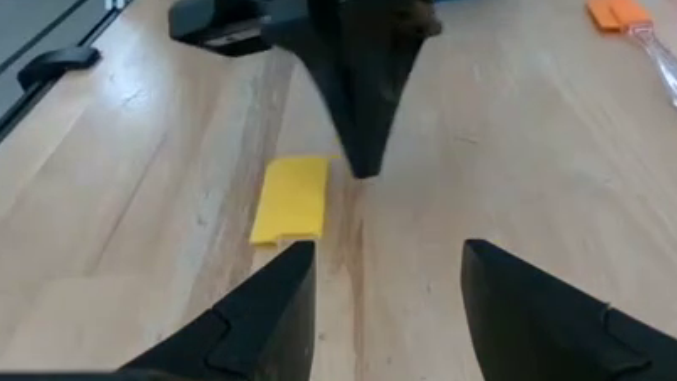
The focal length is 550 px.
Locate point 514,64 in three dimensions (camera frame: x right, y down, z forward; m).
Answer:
(0.108, -0.078, 0.335)

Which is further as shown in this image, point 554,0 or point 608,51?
point 554,0

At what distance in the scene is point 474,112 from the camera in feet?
0.987

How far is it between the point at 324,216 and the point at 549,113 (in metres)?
0.136

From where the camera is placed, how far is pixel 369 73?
0.761ft

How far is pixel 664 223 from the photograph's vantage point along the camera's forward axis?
8.70 inches

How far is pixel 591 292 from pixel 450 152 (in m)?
0.100

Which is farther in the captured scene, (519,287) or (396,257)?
(396,257)

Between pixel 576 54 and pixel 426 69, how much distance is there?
92mm

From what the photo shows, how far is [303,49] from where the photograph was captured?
0.235 meters

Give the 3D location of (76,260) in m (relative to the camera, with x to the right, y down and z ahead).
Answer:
(-0.121, 0.032, 0.251)

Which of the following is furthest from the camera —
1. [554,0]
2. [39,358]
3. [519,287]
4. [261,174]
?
[554,0]

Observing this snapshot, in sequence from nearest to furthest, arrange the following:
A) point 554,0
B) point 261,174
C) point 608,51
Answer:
1. point 261,174
2. point 608,51
3. point 554,0

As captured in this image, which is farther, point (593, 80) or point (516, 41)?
point (516, 41)

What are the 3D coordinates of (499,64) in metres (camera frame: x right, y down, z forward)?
(0.100, -0.078, 0.338)

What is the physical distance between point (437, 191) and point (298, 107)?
116mm

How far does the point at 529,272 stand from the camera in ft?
0.291

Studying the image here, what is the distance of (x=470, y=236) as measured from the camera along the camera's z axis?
9.03 inches

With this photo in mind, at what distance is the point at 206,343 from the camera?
6.5 cm

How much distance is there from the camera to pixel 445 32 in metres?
0.386

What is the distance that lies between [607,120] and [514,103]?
48 mm

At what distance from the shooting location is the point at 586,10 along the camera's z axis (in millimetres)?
382

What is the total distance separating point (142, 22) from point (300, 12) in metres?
0.306
